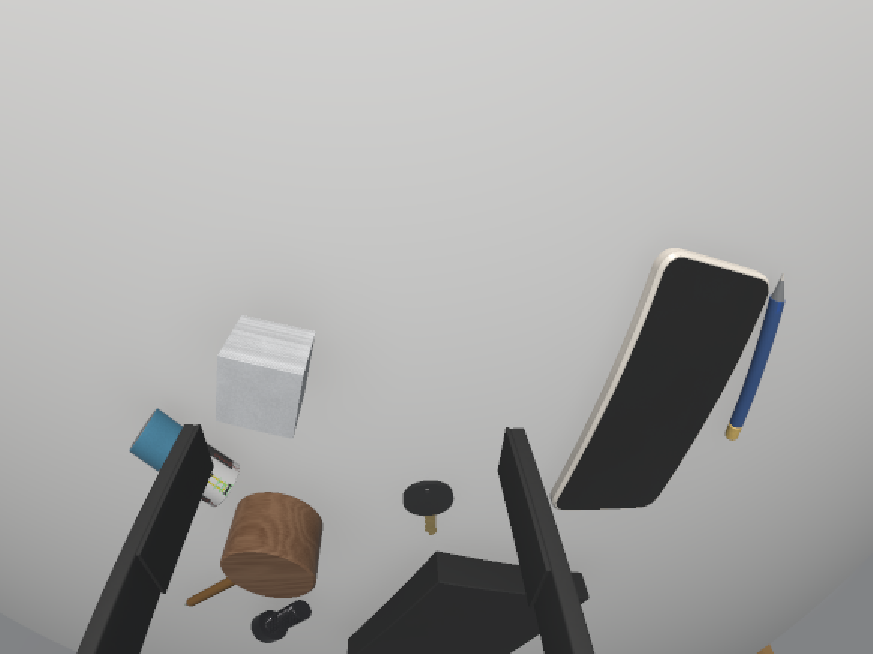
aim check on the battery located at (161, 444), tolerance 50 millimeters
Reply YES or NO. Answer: NO.
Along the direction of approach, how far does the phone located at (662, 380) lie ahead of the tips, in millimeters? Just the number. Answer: 75
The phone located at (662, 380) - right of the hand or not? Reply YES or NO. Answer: YES.
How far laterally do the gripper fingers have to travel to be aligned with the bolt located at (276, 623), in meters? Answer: 0.073 left
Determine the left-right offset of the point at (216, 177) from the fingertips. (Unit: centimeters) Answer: 5.4 left
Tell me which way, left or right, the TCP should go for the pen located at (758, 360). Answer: right
